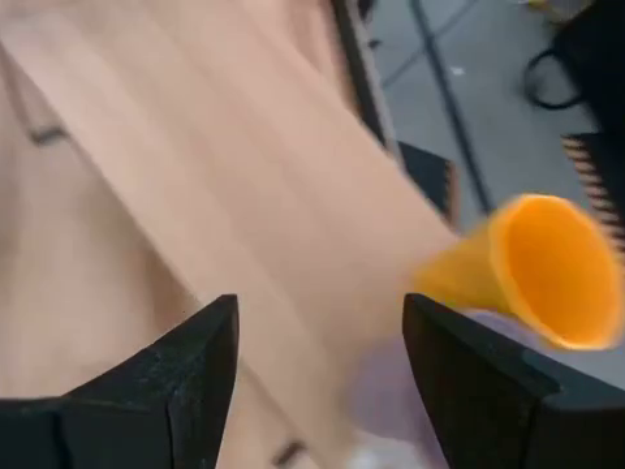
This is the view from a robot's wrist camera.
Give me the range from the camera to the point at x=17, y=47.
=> 275 millimetres
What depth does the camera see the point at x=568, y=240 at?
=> 265 millimetres
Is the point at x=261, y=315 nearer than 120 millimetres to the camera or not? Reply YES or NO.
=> NO
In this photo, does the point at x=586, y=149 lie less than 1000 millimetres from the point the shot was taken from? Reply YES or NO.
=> NO
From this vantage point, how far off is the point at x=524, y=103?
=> 2130 millimetres
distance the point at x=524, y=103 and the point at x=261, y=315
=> 2250 millimetres
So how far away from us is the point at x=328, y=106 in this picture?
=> 361 millimetres
